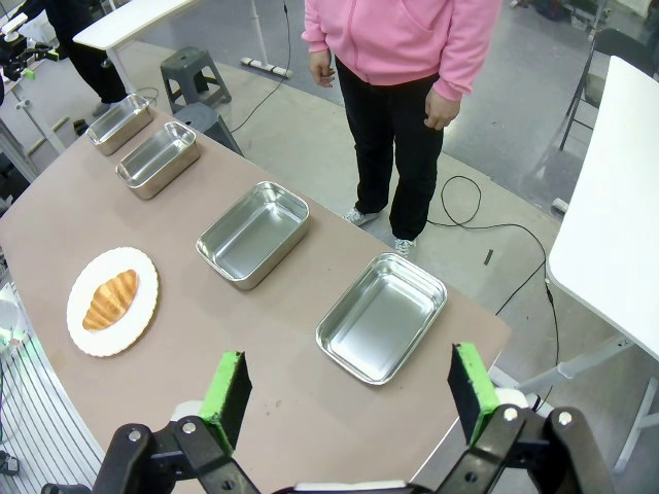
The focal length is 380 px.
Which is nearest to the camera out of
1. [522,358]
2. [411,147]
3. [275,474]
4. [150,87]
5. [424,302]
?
[275,474]

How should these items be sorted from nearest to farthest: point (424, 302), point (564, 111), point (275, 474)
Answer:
point (275, 474) → point (424, 302) → point (564, 111)

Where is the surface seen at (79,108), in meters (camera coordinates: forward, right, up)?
(2.383, -1.943, 1.196)

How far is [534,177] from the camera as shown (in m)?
1.653

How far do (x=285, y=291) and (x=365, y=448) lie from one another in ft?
0.917

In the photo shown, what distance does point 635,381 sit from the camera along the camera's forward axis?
1.079m

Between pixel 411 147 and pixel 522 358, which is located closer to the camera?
pixel 411 147

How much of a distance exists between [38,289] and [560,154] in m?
2.269

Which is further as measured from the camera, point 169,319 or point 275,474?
point 169,319

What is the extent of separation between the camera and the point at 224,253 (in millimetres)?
683

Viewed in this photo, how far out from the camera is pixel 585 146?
66.63 inches

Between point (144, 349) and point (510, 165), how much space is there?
1.807 meters

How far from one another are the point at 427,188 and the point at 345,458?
3.019ft

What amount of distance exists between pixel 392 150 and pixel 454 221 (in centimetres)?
55.1

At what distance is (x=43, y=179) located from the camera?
34.01 inches

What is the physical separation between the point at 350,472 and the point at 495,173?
1661 mm

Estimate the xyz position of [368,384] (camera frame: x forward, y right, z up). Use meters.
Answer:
(0.521, 0.064, -0.182)

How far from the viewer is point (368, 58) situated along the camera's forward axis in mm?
786

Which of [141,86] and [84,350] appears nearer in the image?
[84,350]

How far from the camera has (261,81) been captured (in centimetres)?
220.8

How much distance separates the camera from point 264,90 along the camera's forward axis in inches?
84.91

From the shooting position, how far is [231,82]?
2265 millimetres

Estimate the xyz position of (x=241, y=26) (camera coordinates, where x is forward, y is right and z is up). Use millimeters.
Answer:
(2742, -704, 1990)
